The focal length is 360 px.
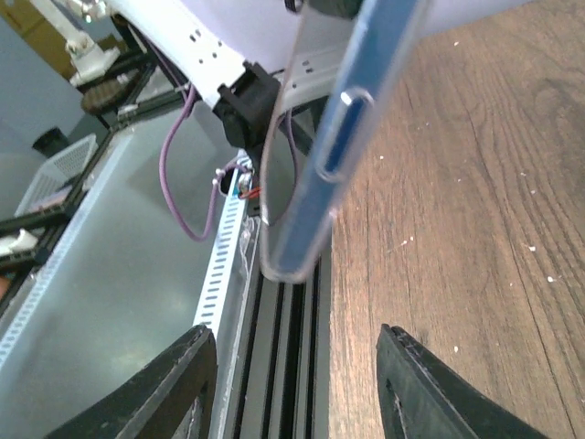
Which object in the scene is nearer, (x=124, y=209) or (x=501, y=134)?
(x=501, y=134)

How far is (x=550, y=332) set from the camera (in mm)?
283

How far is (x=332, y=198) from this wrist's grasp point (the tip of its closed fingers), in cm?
4.2

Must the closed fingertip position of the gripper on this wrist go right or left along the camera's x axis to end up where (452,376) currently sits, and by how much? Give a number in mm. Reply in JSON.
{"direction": "right", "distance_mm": 30}

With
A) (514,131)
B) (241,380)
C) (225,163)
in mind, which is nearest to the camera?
(241,380)

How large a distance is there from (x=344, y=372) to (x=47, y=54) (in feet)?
13.623

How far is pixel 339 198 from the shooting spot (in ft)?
0.275

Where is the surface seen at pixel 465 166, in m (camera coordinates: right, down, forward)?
(0.204, -0.061, 0.414)

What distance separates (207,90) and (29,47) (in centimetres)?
387.0

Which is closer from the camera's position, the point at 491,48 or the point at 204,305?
the point at 204,305

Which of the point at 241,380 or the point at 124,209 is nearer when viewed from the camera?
the point at 241,380

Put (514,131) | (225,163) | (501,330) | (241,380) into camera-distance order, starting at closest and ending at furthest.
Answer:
(501,330) < (241,380) < (514,131) < (225,163)

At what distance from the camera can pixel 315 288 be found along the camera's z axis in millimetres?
399

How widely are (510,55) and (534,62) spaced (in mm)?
38

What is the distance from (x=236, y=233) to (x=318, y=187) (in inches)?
16.72

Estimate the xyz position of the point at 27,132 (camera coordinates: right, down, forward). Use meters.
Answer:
(-2.271, -0.754, 3.047)

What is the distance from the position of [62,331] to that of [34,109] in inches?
135.66

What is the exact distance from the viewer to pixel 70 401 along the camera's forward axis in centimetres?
43.3

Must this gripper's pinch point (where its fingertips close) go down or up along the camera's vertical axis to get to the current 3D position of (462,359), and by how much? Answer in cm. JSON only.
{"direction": "down", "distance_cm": 8.3}

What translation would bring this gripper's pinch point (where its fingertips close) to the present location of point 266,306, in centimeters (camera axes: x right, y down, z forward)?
(-2.9, 6.5, 31.0)

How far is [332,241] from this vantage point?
0.426 m

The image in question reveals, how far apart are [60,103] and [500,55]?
386.2cm

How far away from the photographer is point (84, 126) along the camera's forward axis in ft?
10.692

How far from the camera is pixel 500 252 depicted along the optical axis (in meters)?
0.338

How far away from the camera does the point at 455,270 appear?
34.5 centimetres

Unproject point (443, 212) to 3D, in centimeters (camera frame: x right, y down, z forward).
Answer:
(16.8, -0.7, 38.9)

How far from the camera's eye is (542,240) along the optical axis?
0.329 metres
